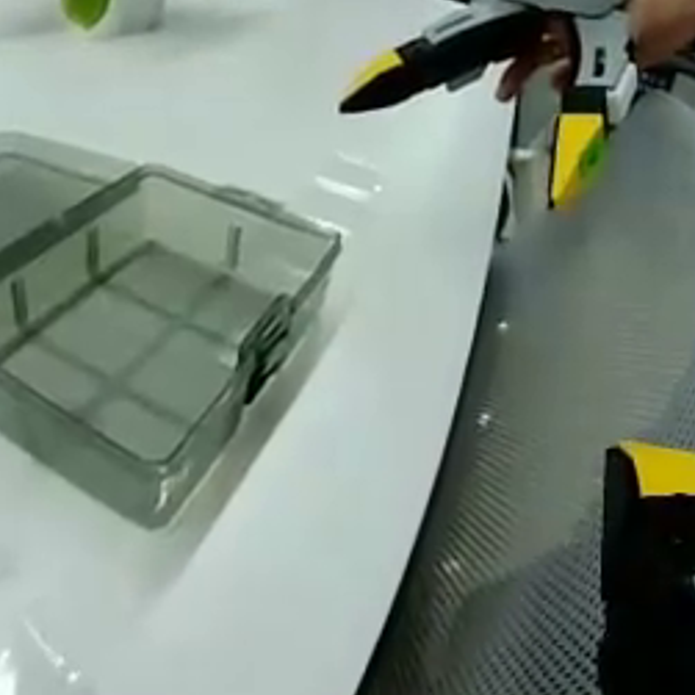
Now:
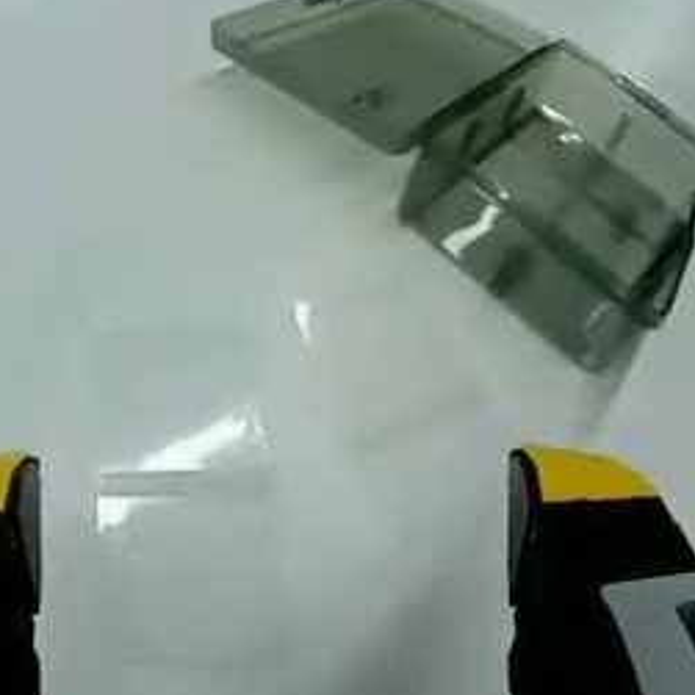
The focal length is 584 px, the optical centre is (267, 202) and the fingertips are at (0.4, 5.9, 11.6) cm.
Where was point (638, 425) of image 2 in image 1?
[229, 575]
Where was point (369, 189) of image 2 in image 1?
out of view
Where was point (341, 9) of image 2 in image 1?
out of view
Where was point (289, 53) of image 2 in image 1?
out of view
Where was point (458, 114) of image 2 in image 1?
out of view
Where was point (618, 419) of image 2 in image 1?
[194, 571]
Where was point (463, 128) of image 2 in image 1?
[4, 292]
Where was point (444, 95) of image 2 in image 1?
out of view
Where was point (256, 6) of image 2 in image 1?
out of view
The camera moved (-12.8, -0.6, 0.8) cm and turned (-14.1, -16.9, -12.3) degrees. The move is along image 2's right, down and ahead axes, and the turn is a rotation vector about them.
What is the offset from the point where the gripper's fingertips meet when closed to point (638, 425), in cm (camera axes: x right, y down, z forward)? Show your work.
Same point in image 1: (229, 575)
Lens distortion: too large to triangulate
Depth by eye: about 18.7 cm
Right of the camera: about 14.8 cm
Down from the camera: about 8.9 cm
Offset = (right, down, depth) - fingertips = (14.8, 8.9, 18.7) - (0.4, 5.9, 11.6) = (14.4, 3.0, 7.1) cm
Would the fingertips close on that exact spot? no
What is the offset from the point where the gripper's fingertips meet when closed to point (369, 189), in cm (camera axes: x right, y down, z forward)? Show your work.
Same point in image 1: out of view, so can't triangulate
Depth by eye: about 25.5 cm
Right of the camera = (x - centre x) * depth / focal length = (369 - 267) * 25.5 / 584 = 4.5 cm
Down from the camera = (y - centre y) * depth / focal length = (189 - 202) * 25.5 / 584 = -0.6 cm
Offset = (right, down, depth) - fingertips = (4.5, -0.6, 25.5) - (0.4, 5.9, 11.6) = (4.1, -6.5, 13.9) cm
Would the fingertips close on that exact spot? no
